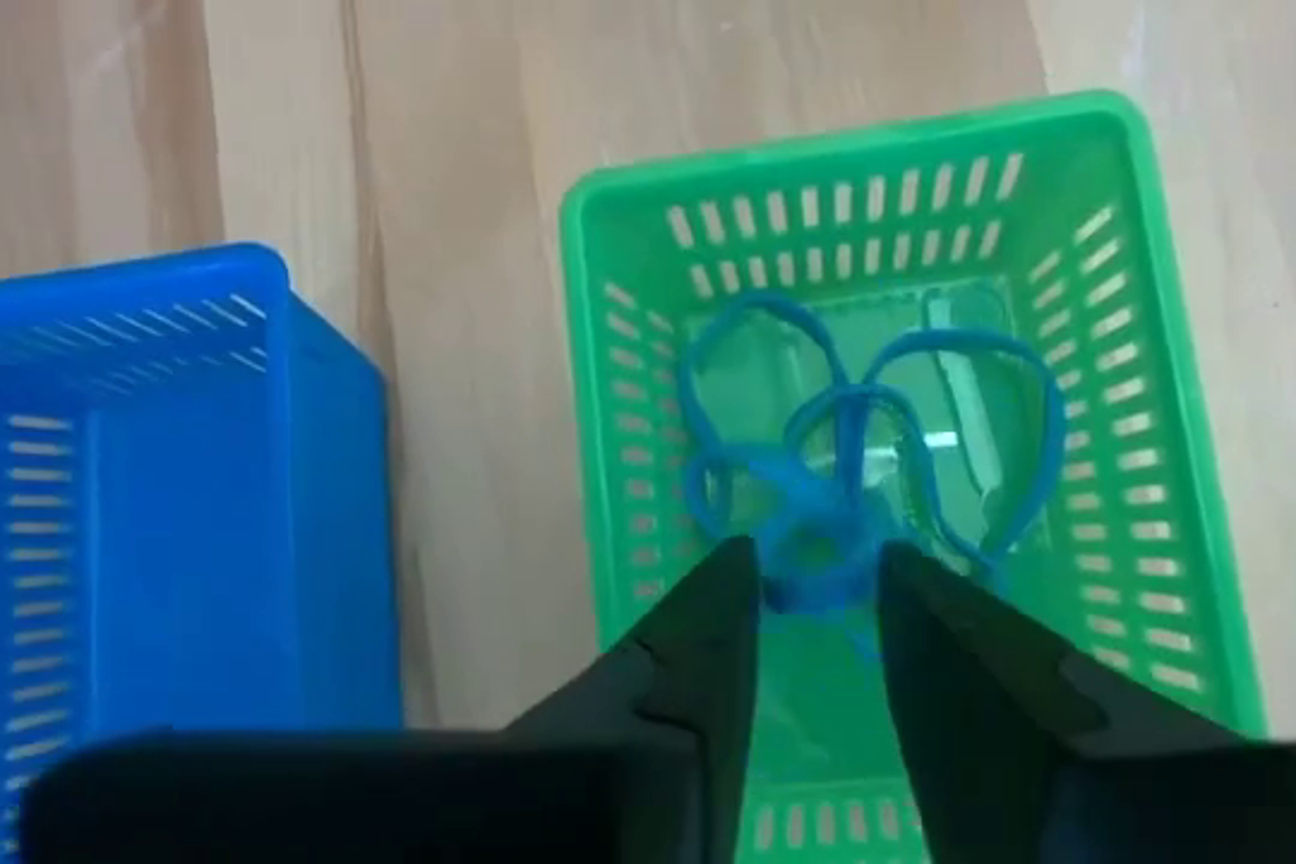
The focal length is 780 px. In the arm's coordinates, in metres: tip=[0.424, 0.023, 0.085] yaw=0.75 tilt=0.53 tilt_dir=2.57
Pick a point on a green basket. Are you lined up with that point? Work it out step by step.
Green basket: pixel (975, 217)
Spot straight below the gripper: (847, 559)
Gap right in the image ≈ 0.031 m
Gap up in the image ≈ 0.077 m
Image right, in the arm's axes = (cos(yaw), sin(yaw)) = (cos(0.75), sin(0.75)) = (0.732, 0.682)
Image up, in the arm's axes = (-sin(yaw), cos(yaw)) = (-0.682, 0.732)
Move = gap right × image right + gap up × image up = 0.031 × (0.732, 0.682) + 0.077 × (-0.682, 0.732) = (-0.030, 0.078) m
Goal = tip + move = (0.424, 0.023) + (-0.030, 0.078) = (0.394, 0.101) m
Distance to move = √((-0.030)² + 0.078²) = 0.084 m
Lined up (within 0.02 m)? 0.084 ≥ 0.02, so no
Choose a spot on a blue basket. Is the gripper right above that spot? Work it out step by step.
Blue basket: pixel (186, 574)
Spot straight below the gripper: (847, 559)
Gap right in the image ≈ -0.179 m
Gap up in the image ≈ -0.004 m
Image right, in the arm's axes = (cos(yaw), sin(yaw)) = (cos(0.75), sin(0.75)) = (0.732, 0.682)
Image up, in the arm's axes = (-sin(yaw), cos(yaw)) = (-0.682, 0.732)
Move = gap right × image right + gap up × image up = -0.179 × (0.732, 0.682) + (-0.004) × (-0.682, 0.732) = (-0.128, -0.125) m
Goal = tip + move = (0.424, 0.023) + (-0.128, -0.125) = (0.296, -0.102) m
Distance to move = √((-0.128)² + (-0.125)²) = 0.179 m
Lined up (within 0.02 m)? 0.179 ≥ 0.02, so no
